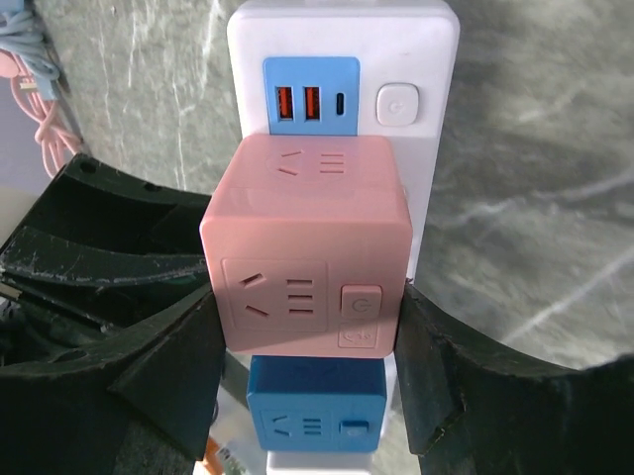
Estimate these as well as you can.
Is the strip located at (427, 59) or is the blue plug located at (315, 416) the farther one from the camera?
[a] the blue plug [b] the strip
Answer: a
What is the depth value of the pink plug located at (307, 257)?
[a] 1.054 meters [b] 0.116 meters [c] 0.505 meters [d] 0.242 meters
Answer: b
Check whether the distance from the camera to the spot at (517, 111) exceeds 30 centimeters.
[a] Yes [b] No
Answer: b
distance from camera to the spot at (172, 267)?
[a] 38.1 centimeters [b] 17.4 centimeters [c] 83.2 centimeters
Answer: b
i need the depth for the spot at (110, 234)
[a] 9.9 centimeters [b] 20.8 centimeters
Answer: b
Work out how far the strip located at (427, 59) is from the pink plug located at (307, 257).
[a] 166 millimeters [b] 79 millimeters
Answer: b
